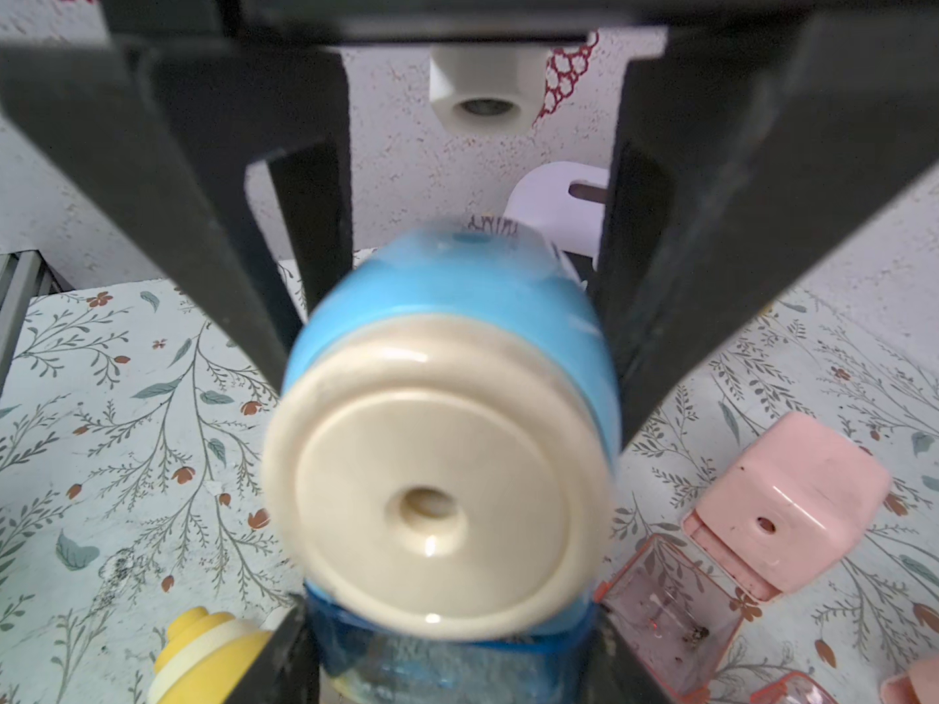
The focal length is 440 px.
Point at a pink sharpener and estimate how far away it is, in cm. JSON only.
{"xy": [784, 513], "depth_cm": 20.1}
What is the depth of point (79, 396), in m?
0.30
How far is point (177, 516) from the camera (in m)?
0.25
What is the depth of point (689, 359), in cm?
6.7
